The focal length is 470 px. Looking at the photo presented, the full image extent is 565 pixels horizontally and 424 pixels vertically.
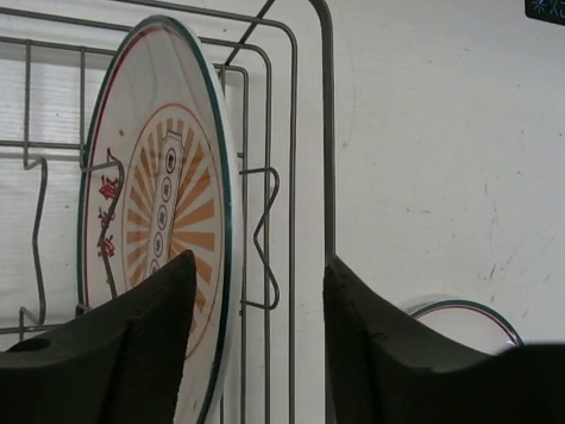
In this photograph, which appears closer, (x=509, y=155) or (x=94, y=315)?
(x=94, y=315)

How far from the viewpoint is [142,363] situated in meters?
0.092

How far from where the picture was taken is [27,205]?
0.954 ft

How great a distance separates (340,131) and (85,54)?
0.647 feet

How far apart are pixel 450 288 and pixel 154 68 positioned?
0.332 metres

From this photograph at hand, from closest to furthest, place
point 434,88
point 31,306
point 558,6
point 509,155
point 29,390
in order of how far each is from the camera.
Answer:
point 29,390 < point 31,306 < point 434,88 < point 509,155 < point 558,6

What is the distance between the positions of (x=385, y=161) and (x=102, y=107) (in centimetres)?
23.6

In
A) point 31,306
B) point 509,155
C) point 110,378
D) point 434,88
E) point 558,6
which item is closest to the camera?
point 110,378

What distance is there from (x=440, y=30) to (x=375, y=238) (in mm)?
202

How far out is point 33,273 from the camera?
0.956 feet

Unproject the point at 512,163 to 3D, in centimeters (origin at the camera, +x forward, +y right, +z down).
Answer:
(45.4, 22.4, -4.7)

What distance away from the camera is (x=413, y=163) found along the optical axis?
0.408 metres

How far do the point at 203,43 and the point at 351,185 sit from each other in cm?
15.8

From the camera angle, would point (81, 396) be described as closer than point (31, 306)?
Yes

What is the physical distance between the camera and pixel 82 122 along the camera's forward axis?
0.987ft

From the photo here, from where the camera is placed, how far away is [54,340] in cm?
7.9

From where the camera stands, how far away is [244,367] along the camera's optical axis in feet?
1.129

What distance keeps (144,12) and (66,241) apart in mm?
165

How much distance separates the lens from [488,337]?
1.434ft

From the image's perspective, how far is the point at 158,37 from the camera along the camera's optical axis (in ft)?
0.611

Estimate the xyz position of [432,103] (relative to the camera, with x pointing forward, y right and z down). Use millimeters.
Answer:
(417, 134, -98)

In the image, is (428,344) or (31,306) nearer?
(428,344)

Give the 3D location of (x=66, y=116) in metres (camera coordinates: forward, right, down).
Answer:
(0.300, -0.141, -0.062)
